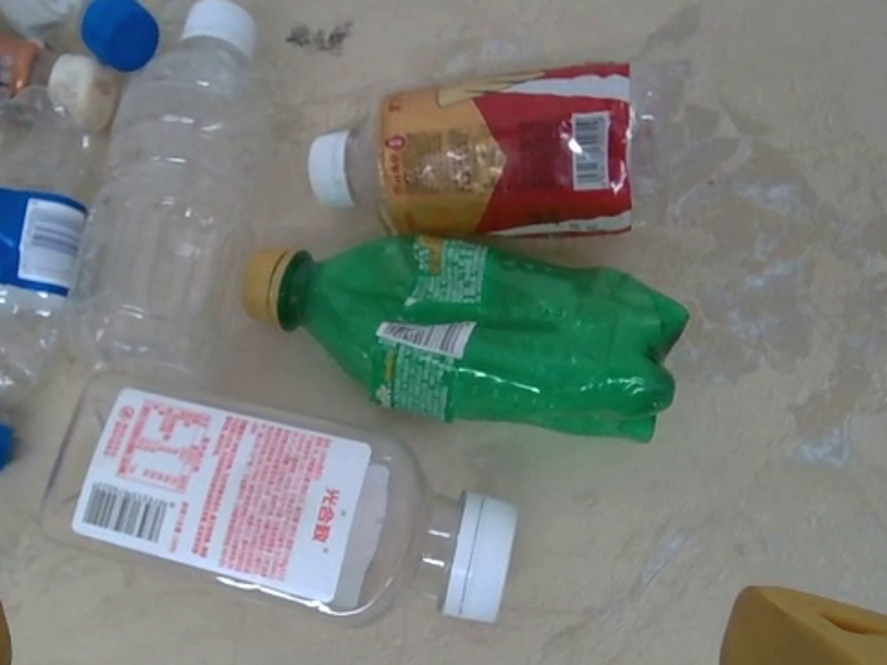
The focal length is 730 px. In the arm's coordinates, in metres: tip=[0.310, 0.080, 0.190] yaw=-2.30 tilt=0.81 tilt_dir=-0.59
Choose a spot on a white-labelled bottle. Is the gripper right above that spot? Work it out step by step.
White-labelled bottle: pixel (300, 511)
Going straight down, the gripper lands at: (436, 616)
Gap right in the picture ≈ -0.040 m
Gap up in the picture ≈ 0.031 m
Picture right, in the arm's axes = (cos(yaw), sin(yaw)) = (cos(-2.30), sin(-2.30)) = (-0.666, -0.746)
Picture up, in the arm's axes = (-sin(yaw), cos(yaw)) = (0.746, -0.666)
Move = gap right × picture right + gap up × picture up = -0.040 × (-0.666, -0.746) + 0.031 × (0.746, -0.666) = (0.050, 0.009) m
Goal = tip + move = (0.310, 0.080) + (0.050, 0.009) = (0.360, 0.089) m
Length of the move = √(0.050² + 0.009²) = 0.051 m
Lined up (within 0.02 m)? 0.051 ≥ 0.02, so no
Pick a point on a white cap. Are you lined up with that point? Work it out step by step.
White cap: pixel (476, 585)
Going straight down, the gripper lands at: (436, 616)
Gap right in the picture ≈ 0.015 m
Gap up in the picture ≈ 0.009 m
Picture right, in the arm's axes = (cos(yaw), sin(yaw)) = (cos(-2.30), sin(-2.30)) = (-0.666, -0.746)
Picture up, in the arm's axes = (-sin(yaw), cos(yaw)) = (0.746, -0.666)
Move = gap right × picture right + gap up × picture up = 0.015 × (-0.666, -0.746) + 0.009 × (0.746, -0.666) = (-0.003, -0.017) m
Goal = tip + move = (0.310, 0.080) + (-0.003, -0.017) = (0.307, 0.063) m
Length of the move = √((-0.003)² + (-0.017)²) = 0.017 m
Lined up (within 0.02 m)? 0.017 < 0.02, so yes
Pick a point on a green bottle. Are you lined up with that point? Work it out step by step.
Green bottle: pixel (450, 327)
Going straight down, the gripper lands at: (436, 616)
Gap right in the picture ≈ 0.009 m
Gap up in the picture ≈ 0.092 m
Picture right, in the arm's axes = (cos(yaw), sin(yaw)) = (cos(-2.30), sin(-2.30)) = (-0.666, -0.746)
Picture up, in the arm's axes = (-sin(yaw), cos(yaw)) = (0.746, -0.666)
Move = gap right × picture right + gap up × picture up = 0.009 × (-0.666, -0.746) + 0.092 × (0.746, -0.666) = (0.063, -0.068) m
Goal = tip + move = (0.310, 0.080) + (0.063, -0.068) = (0.373, 0.012) m
Length of the move = √(0.063² + (-0.068)²) = 0.093 m
Lined up (within 0.02 m)? 0.093 ≥ 0.02, so no
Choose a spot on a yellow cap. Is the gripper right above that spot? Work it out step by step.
Yellow cap: pixel (267, 263)
Going straight down, the gripper lands at: (436, 616)
Gap right in the picture ≈ -0.060 m
Gap up in the picture ≈ 0.127 m
Picture right, in the arm's axes = (cos(yaw), sin(yaw)) = (cos(-2.30), sin(-2.30)) = (-0.666, -0.746)
Picture up, in the arm's axes = (-sin(yaw), cos(yaw)) = (0.746, -0.666)
Move = gap right × picture right + gap up × picture up = -0.060 × (-0.666, -0.746) + 0.127 × (0.746, -0.666) = (0.135, -0.040) m
Goal = tip + move = (0.310, 0.080) + (0.135, -0.040) = (0.445, 0.040) m
Length of the move = √(0.135² + (-0.040)²) = 0.141 m
Lined up (within 0.02 m)? 0.141 ≥ 0.02, so no
